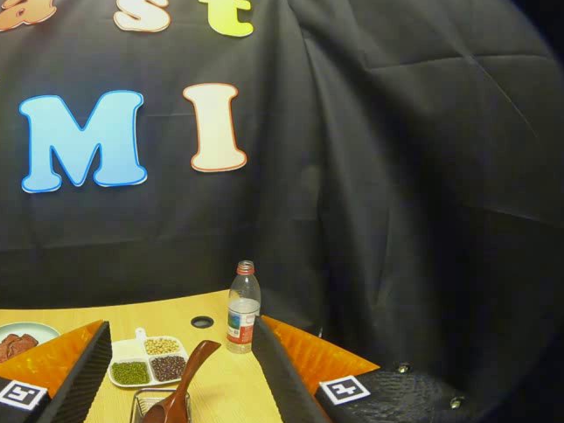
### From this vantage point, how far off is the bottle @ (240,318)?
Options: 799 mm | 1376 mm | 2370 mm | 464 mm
464 mm

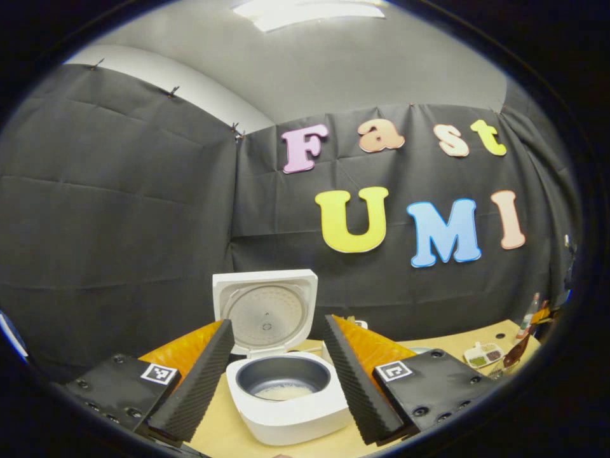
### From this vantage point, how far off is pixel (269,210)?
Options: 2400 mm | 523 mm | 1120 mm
1120 mm

